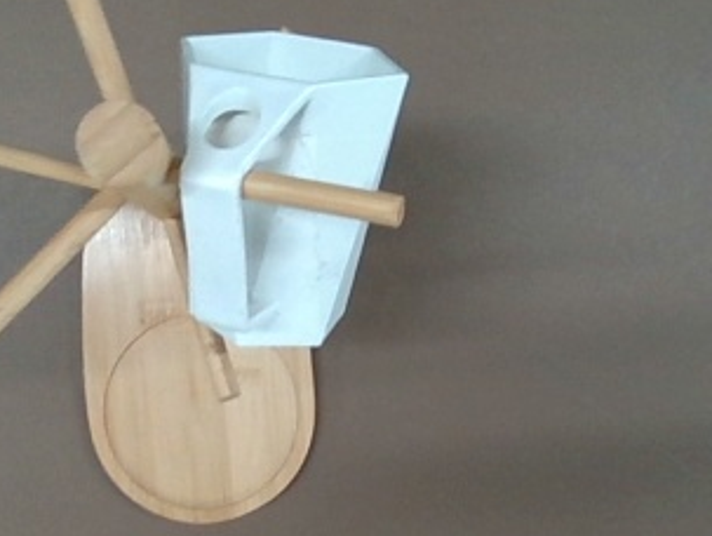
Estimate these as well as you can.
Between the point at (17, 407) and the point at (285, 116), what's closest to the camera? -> The point at (285, 116)
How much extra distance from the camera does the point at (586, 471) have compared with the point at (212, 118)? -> 285 millimetres
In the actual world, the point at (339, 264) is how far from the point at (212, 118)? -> 68 millimetres
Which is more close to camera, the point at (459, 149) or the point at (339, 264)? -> The point at (339, 264)
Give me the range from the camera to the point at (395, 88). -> 297 millimetres
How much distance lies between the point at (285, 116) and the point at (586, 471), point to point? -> 379 millimetres
